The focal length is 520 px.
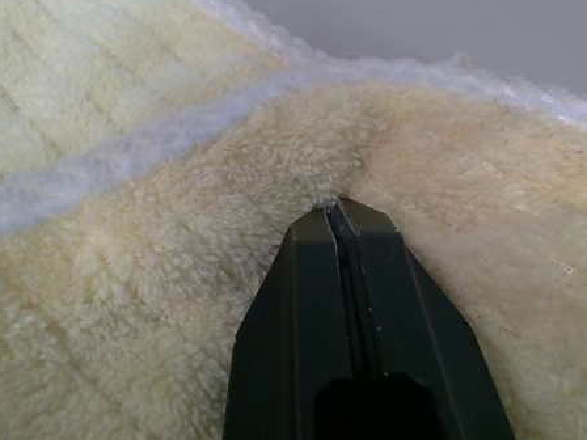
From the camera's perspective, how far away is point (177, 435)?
7.0 cm

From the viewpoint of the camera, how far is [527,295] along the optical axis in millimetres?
83

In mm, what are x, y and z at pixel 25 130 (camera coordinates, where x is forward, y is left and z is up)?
(97, 52, 17)

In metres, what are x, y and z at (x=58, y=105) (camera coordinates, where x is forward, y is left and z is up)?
(0.101, 0.047, 0.023)

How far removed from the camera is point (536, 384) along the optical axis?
7.5 centimetres

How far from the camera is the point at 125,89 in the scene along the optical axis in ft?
0.339

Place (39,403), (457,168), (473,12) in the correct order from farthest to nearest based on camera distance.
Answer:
(473,12) → (457,168) → (39,403)

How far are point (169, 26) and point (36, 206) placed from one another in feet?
0.172

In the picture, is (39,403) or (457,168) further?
(457,168)

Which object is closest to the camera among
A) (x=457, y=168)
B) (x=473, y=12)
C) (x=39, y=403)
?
(x=39, y=403)

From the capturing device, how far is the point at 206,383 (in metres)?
0.074

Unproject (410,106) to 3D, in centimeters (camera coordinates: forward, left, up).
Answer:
(10.4, -2.4, 2.3)

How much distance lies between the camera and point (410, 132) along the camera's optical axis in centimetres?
10.2

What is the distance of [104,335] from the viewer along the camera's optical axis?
78mm

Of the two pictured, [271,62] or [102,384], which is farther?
[271,62]

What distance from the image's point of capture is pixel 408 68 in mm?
116

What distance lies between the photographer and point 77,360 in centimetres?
7.6

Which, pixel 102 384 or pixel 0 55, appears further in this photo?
pixel 0 55

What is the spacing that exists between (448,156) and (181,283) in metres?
0.056

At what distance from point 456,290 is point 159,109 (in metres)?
0.064

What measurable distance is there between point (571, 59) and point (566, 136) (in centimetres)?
6.2

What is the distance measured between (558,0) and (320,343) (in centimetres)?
16.7

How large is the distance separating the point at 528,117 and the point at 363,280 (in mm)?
60
